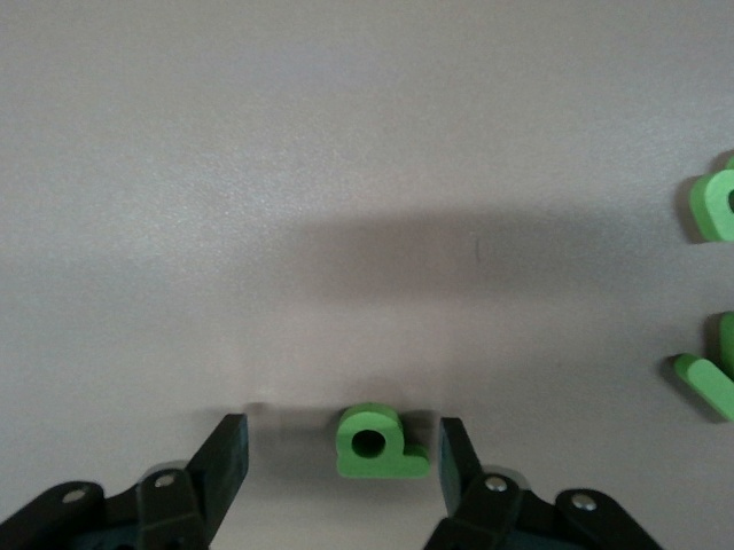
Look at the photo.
the small green letter near (x=379, y=442) side relative to gripper (left/right) = Right.
